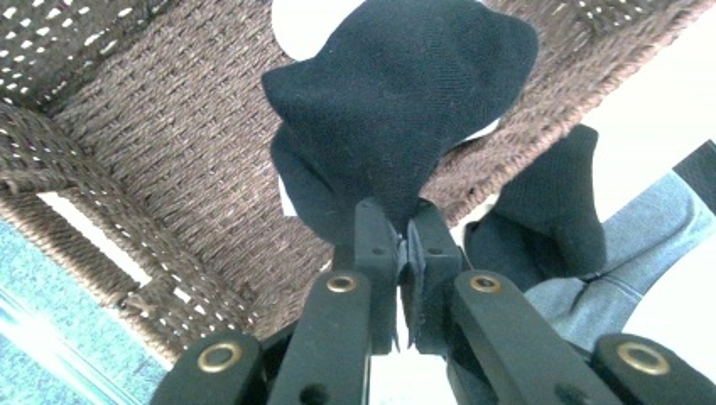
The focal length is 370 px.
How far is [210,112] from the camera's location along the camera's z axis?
11.63 inches

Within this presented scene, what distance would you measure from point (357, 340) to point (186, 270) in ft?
0.83

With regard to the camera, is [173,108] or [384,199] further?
[173,108]

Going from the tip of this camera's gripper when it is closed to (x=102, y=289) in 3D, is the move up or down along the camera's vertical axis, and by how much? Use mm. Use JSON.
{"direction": "down", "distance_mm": 39}

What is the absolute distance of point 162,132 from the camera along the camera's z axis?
29.4 centimetres

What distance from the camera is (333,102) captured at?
118 mm

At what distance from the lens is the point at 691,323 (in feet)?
1.33

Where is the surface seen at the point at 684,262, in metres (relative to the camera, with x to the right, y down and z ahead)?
(0.390, 0.071, 0.434)

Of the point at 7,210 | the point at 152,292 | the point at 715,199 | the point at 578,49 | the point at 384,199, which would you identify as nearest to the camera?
the point at 384,199

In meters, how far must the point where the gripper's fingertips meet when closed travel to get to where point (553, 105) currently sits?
0.18

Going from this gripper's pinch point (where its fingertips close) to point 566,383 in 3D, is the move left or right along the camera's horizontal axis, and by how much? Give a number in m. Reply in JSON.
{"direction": "right", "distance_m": 0.019}

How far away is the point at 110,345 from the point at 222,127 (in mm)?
1073

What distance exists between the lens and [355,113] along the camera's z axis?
115 millimetres

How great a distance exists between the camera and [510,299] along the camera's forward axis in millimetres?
68

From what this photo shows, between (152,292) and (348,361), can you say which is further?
(152,292)

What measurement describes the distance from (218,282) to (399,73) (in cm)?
25.1

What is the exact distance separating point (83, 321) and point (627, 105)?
1.31m

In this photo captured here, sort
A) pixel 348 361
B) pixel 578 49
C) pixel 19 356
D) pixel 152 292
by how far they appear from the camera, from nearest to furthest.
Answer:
1. pixel 348 361
2. pixel 152 292
3. pixel 578 49
4. pixel 19 356

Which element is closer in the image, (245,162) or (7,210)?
(7,210)

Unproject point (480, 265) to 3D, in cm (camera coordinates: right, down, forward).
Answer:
(10.8, 5.6, 32.5)

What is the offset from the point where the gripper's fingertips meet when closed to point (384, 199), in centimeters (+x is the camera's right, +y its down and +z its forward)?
(-0.2, -0.8, 0.1)

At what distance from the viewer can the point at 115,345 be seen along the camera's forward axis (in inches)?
41.32

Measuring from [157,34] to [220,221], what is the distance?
6.09 inches

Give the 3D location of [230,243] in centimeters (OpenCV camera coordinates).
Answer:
(-10.8, 3.5, 31.1)

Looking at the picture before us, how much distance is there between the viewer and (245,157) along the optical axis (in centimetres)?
30.3

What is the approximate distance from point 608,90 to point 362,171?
0.16 m

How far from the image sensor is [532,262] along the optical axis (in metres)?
0.32
